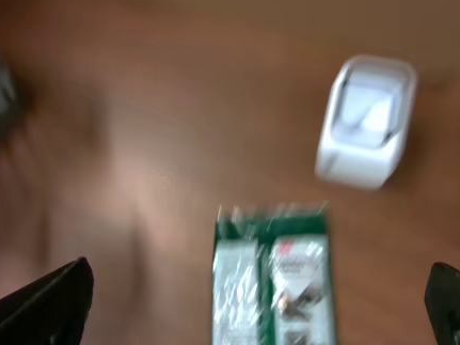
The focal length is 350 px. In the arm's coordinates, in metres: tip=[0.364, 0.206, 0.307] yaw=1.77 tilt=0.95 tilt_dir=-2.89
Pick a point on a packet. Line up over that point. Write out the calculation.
Packet: at (273, 292)
Where the gripper would land: (279, 331)
Error right in the image ≈ -0.006 m
Error up in the image ≈ 0.040 m
Image right, in the arm's axes = (cos(yaw), sin(yaw)) = (cos(1.77), sin(1.77)) = (-0.198, 0.980)
Image up, in the arm's axes = (-sin(yaw), cos(yaw)) = (-0.980, -0.198)
Move = error right × image right + error up × image up = -0.006 × (-0.198, 0.980) + 0.040 × (-0.980, -0.198) = (-0.038, -0.014) m
Target = tip + move = (0.364, 0.206) + (-0.038, -0.014) = (0.326, 0.192) m
Distance to move = √((-0.038)² + (-0.014)²) = 0.040 m
Lined up to begin with (within 0.02 m)? 0.040 ≥ 0.02, so no
